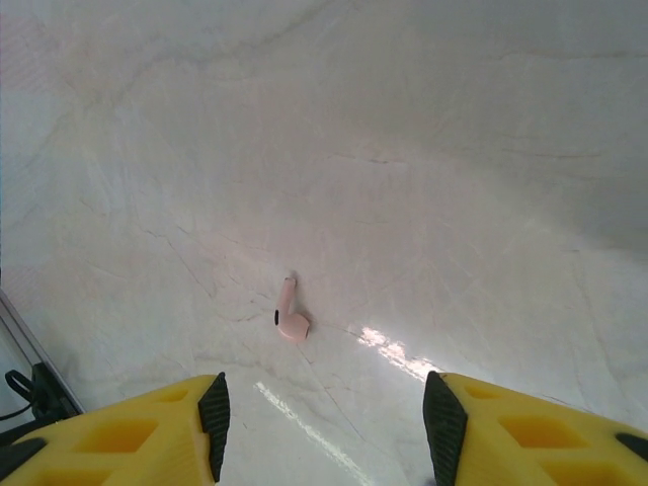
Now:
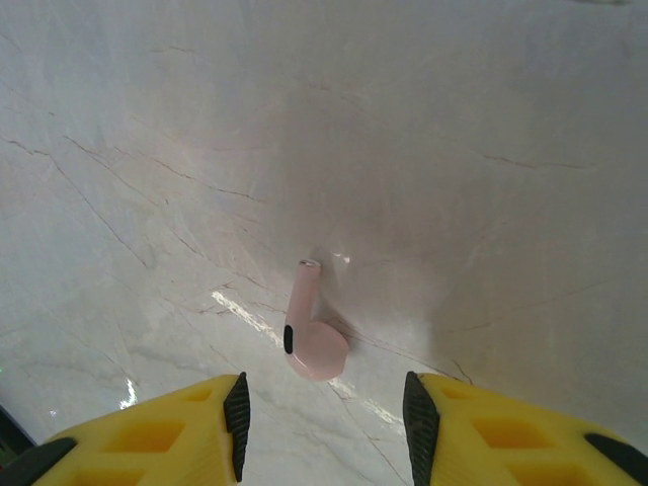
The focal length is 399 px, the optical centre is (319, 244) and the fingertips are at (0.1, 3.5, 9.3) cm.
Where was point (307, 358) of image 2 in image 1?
[286, 329]
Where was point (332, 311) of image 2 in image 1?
[303, 307]
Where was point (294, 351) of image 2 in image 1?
[279, 324]
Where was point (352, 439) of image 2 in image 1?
[317, 391]
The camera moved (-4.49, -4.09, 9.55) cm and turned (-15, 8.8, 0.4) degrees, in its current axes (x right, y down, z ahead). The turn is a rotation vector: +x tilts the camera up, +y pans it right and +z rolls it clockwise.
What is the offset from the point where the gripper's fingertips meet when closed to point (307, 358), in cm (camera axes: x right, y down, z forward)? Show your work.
In image 1: (286, 329)
Lens distortion: small
With the camera's turn undone = (286, 329) rotated by (15, -8.8, -0.4) degrees = (224, 224)
Shift in y = 224 - 358 = -134 px
Pixels from centre = 224 - 244 = -20 px
Depth = (focal length * move down - pixels from centre * move ahead) / shift = (399 * (-4.09) - (-20) * 9.55) / (-134) = (-1631.91 - (-191)) / (-134) = -1440.91 / (-134) = 10.8 cm
Right of the camera = (x - centre x) * depth / focal length = (307 - 319) * 10.8 / 399 = -0.3 cm
Down from the camera = (y - centre y) * depth / focal length = (358 - 244) * 10.8 / 399 = 3.1 cm
Offset = (right, down, depth) - fingertips = (-0.3, 3.1, 10.8) - (0.1, 3.5, 9.3) = (-0.4, -0.4, 1.5) cm
Between the fingers? maybe
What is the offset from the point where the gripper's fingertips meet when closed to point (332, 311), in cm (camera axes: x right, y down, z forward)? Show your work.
In image 1: (303, 307)
Lens distortion: small
With the camera's turn undone = (303, 307) rotated by (15, -8.8, -0.4) degrees = (241, 202)
Shift in y = 202 - 311 = -109 px
Pixels from centre = 202 - 244 = -42 px
Depth = (focal length * move down - pixels from centre * move ahead) / shift = (399 * (-4.09) - (-42) * 9.55) / (-109) = (-1631.91 - (-401.1)) / (-109) = -1230.81 / (-109) = 11.3 cm
Right of the camera = (x - centre x) * depth / focal length = (332 - 319) * 11.3 / 399 = 0.4 cm
Down from the camera = (y - centre y) * depth / focal length = (311 - 244) * 11.3 / 399 = 1.9 cm
Offset = (right, down, depth) - fingertips = (0.4, 1.9, 11.3) - (0.1, 3.5, 9.3) = (0.3, -1.6, 2.0) cm
Between the fingers? no
